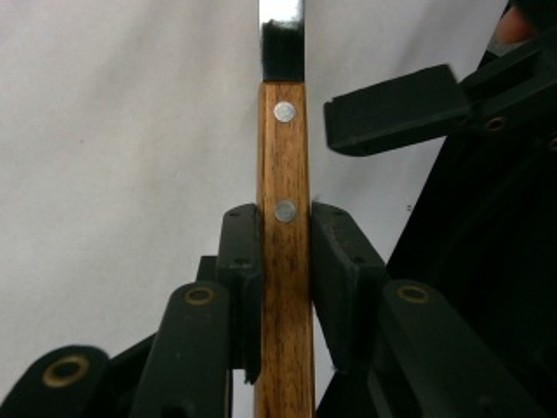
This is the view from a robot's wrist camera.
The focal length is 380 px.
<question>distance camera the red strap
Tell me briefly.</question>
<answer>This photo doesn't show any red strap.</answer>
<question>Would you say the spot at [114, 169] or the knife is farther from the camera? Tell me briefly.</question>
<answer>The spot at [114, 169] lies farther out.</answer>
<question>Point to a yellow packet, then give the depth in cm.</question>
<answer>I don't see the yellow packet anywhere in the frame.</answer>
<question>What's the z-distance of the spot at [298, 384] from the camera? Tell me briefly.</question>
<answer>Estimated at 8.5 centimeters.</answer>
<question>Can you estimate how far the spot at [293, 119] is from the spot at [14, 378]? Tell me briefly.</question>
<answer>It comes to 14.5 centimeters.</answer>
